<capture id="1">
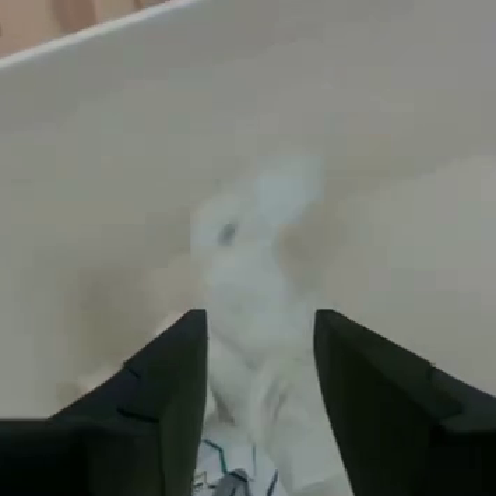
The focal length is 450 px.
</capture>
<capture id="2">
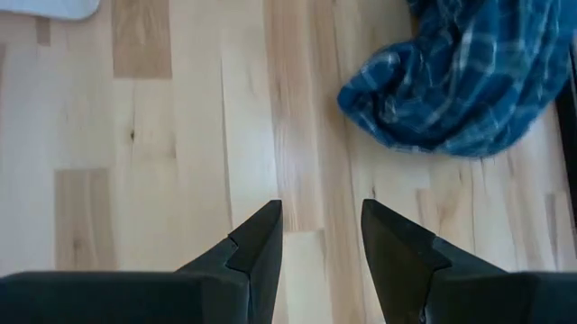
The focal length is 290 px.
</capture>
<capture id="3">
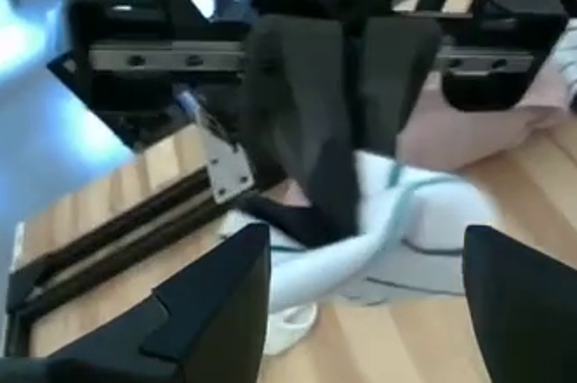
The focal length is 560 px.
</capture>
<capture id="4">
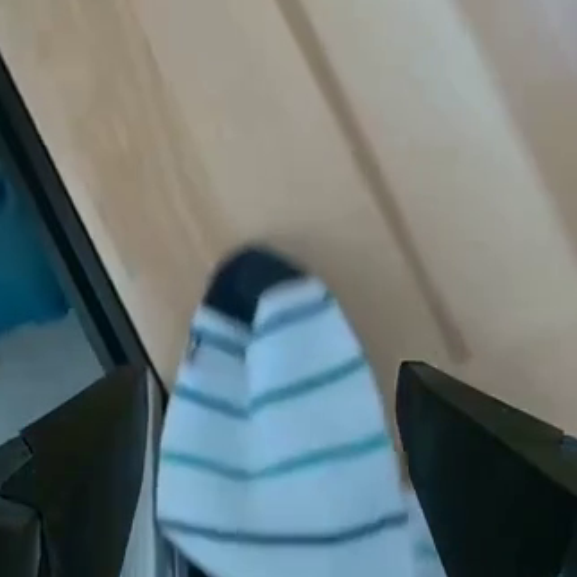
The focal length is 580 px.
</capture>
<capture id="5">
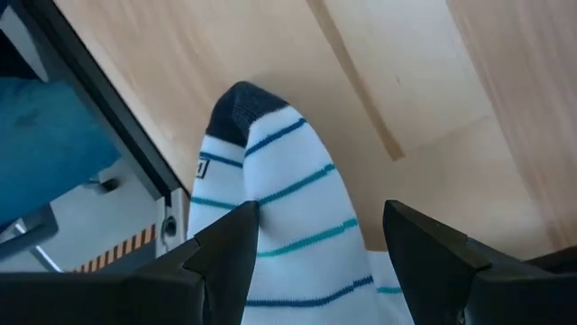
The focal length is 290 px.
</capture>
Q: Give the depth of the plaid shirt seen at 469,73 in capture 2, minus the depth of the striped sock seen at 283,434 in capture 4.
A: 2.0 inches
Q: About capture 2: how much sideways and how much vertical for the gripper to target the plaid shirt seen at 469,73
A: 4.7 inches right, then 1.7 inches up
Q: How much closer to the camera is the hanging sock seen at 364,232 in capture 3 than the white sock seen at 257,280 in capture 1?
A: 5.7 inches
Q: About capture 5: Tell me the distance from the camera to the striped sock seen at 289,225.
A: 4.3 inches
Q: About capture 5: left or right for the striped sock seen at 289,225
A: left
